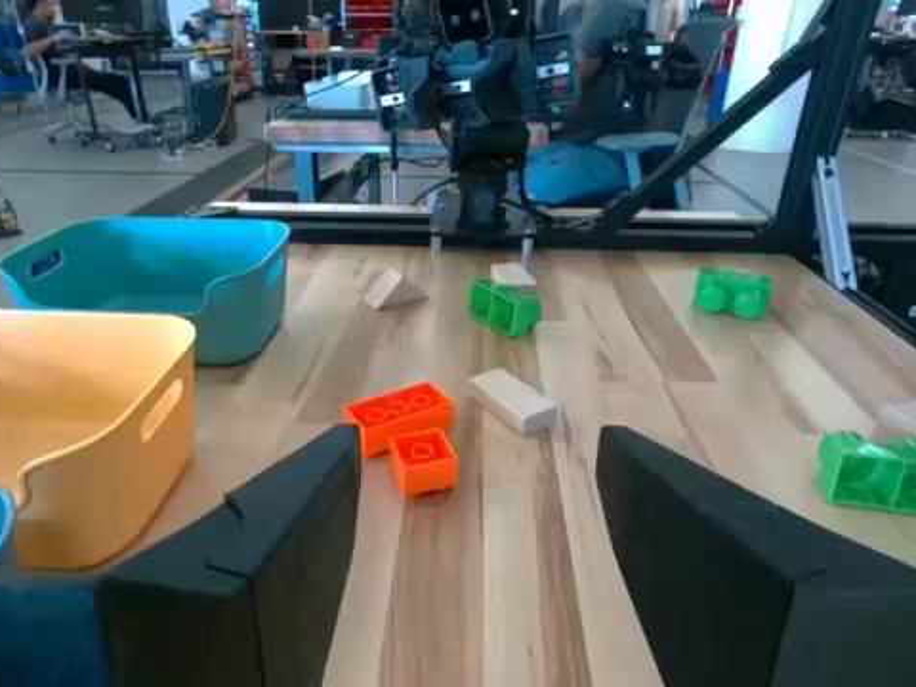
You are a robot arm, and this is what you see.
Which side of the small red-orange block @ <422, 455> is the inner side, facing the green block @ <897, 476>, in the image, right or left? Right.
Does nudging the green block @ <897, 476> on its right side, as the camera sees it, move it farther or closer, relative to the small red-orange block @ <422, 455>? Closer.
